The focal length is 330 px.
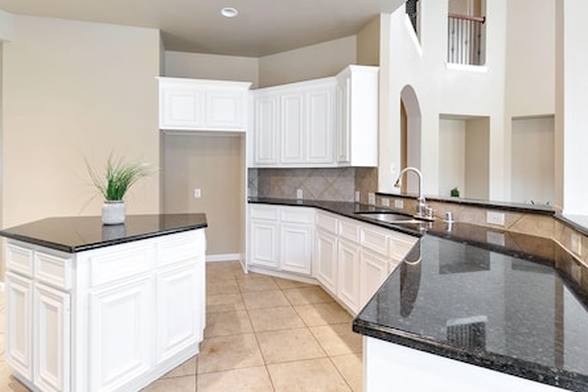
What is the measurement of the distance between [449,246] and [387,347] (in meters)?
1.09

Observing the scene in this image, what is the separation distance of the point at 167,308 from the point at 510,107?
6810 mm

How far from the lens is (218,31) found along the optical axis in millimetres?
3654

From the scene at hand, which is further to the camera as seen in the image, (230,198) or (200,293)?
(230,198)

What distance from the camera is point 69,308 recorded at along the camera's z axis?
5.44 feet

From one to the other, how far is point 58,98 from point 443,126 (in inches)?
260

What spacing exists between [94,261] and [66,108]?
8.27 feet

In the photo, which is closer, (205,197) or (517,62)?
(205,197)

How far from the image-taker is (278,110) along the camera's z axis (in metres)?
4.04

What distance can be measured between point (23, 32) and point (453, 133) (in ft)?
23.6

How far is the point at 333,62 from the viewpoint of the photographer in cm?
412

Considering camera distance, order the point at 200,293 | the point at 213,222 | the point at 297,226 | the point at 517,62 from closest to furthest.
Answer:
1. the point at 200,293
2. the point at 297,226
3. the point at 213,222
4. the point at 517,62

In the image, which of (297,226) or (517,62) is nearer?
(297,226)

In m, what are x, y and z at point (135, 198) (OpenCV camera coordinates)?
(-1.79, 0.02, 3.62)

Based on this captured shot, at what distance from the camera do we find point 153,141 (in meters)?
3.64

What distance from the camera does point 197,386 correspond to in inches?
82.8

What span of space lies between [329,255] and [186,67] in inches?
122

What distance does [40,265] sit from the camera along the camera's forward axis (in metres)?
1.75

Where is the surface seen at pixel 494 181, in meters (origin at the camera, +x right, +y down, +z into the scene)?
(3.71, -0.32, 6.47)

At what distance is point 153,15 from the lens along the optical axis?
10.5 ft

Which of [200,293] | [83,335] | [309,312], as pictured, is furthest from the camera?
[309,312]

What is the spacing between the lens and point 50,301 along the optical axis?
1.72 metres

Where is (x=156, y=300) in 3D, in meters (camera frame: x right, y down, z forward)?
(-0.84, 0.62, 2.04)
